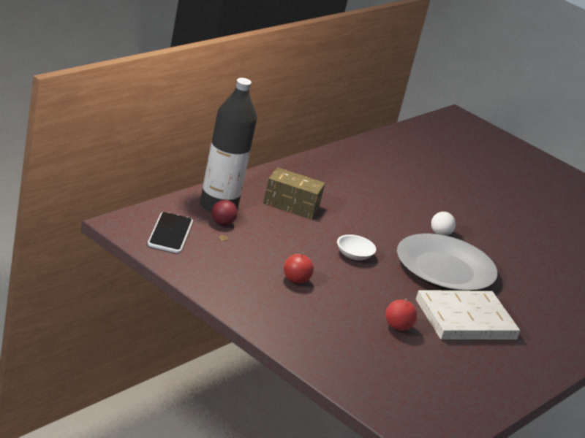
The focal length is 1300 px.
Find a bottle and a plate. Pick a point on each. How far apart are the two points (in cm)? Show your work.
Bottle: pixel (229, 148), depth ~ 282.7 cm
Plate: pixel (447, 261), depth ~ 292.6 cm
Difference in the image plane ~ 54.6 cm
Depth difference = 292.6 - 282.7 = 9.9 cm
Total distance = sqrt(difference in the image plane**2 + depth difference**2) = sqrt(54.6**2 + 9.9**2) = 55.5 cm
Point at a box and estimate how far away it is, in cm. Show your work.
Position in the image: (467, 314)
Edge pixels: (425, 314), (508, 314)
Apparent size = 508 - 425 = 83 px
Physical size ~ 18.2 cm
Depth = focal length * physical size / apparent size = 1300 * 18.2 / 83 = 285.1 cm
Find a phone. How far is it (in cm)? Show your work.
Position in the image: (170, 232)
Edge pixels: (155, 226), (185, 238)
Apparent size = sqrt((185 - 155)**2 + (238 - 226)**2) = 32 px
Physical size ~ 7.3 cm
Depth = focal length * physical size / apparent size = 1300 * 7.3 / 32 = 296.6 cm
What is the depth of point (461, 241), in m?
2.98
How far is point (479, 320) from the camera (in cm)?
269.7
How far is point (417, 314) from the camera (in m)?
2.64
